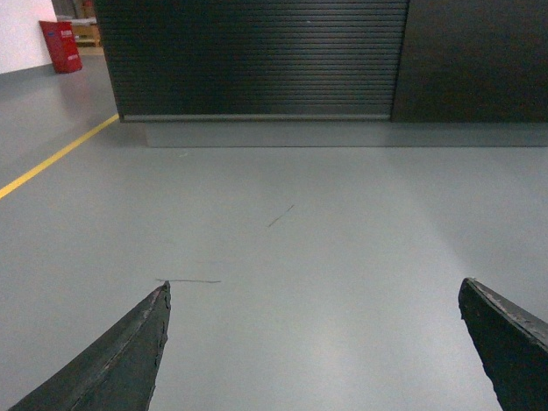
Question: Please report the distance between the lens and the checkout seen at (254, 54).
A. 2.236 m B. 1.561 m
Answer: B

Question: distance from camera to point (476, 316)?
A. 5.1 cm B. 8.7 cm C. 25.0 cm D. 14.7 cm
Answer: B

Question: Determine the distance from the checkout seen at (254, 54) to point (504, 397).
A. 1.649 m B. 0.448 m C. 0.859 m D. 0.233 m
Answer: A

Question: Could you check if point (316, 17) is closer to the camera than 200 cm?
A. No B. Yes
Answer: B

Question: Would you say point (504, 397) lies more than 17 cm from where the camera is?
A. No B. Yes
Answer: A

